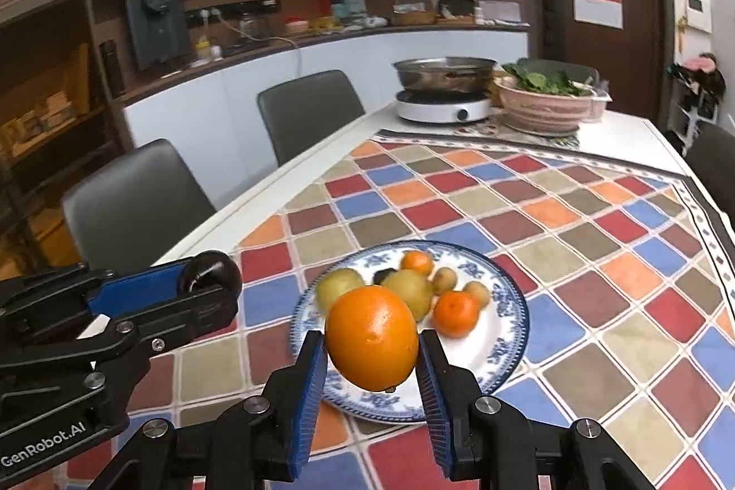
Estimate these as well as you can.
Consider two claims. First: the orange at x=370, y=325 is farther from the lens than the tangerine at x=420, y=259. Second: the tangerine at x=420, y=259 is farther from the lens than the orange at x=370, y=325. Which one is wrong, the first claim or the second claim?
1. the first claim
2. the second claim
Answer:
1
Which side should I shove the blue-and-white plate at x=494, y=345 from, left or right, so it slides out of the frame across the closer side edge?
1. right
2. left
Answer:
2
